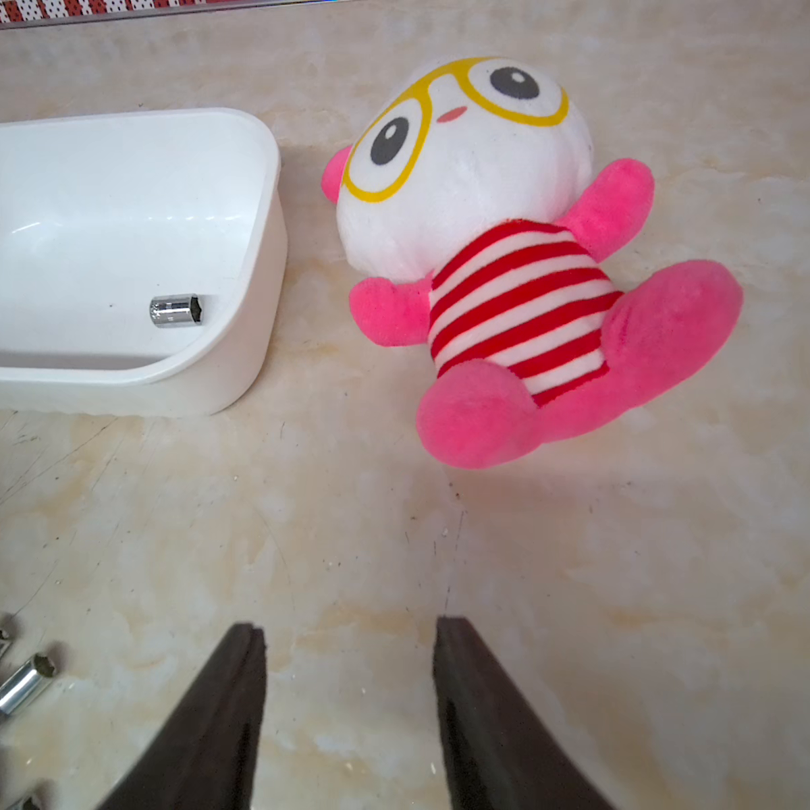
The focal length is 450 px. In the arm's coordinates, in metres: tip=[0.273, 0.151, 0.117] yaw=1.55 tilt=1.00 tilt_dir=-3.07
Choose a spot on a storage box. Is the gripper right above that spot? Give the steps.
Storage box: pixel (42, 379)
Where the gripper would land: (381, 671)
Error right in the image ~ -0.137 m
Error up in the image ~ 0.099 m
Image right, in the arm's axes = (cos(yaw), sin(yaw)) = (cos(1.55), sin(1.55)) = (0.021, 1.000)
Image up, in the arm's axes = (-sin(yaw), cos(yaw)) = (-1.000, 0.021)
Move = error right * image right + error up * image up = -0.137 * (0.021, 1.000) + 0.099 * (-1.000, 0.021) = (-0.102, -0.135) m
Goal = tip + move = (0.273, 0.151) + (-0.102, -0.135) = (0.171, 0.016) m
Distance to move = sqrt((-0.102)**2 + (-0.135)**2) = 0.169 m
Lined up (within 0.02 m)? 0.169 >= 0.02, so no
